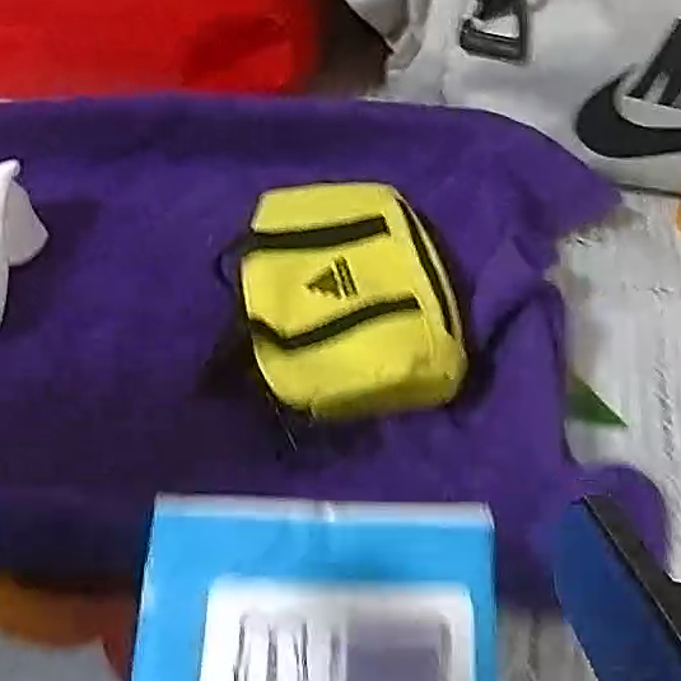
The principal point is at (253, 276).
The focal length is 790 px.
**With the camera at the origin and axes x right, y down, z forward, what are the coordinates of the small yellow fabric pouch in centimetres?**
(2.4, 1.6, 26.3)

